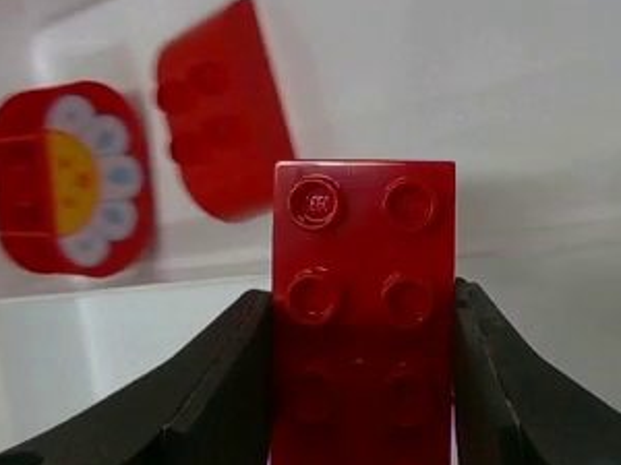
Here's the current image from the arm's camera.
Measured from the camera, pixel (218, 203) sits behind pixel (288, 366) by 10.3cm.
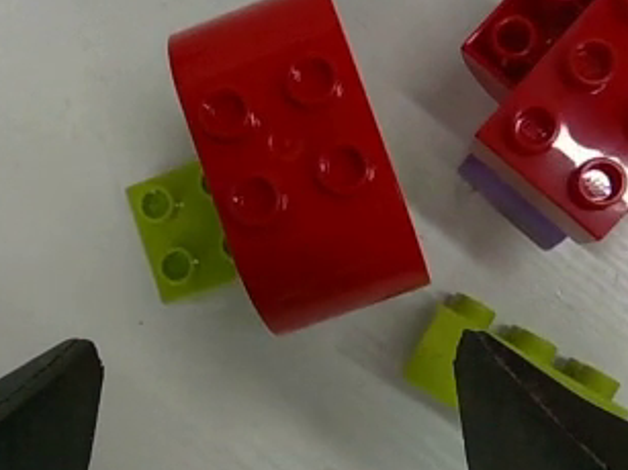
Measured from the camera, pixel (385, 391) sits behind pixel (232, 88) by 6.9cm.
